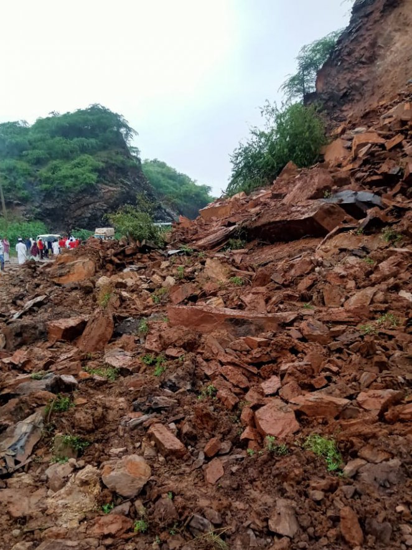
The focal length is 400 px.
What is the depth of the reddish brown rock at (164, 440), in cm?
293.8
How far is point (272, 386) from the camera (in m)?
3.275
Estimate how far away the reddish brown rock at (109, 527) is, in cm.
237.3
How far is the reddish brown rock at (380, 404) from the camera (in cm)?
274.0
